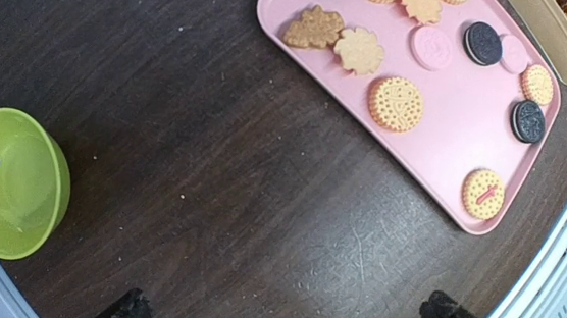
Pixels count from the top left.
**Question:** Is the strip of image to the left of the lime-green bowl at x=12, y=177 wider than the strip to its right?
**Answer:** no

**Question:** Which side of the image centre has room free of the pink tray at x=463, y=136, left or right?
**Answer:** left

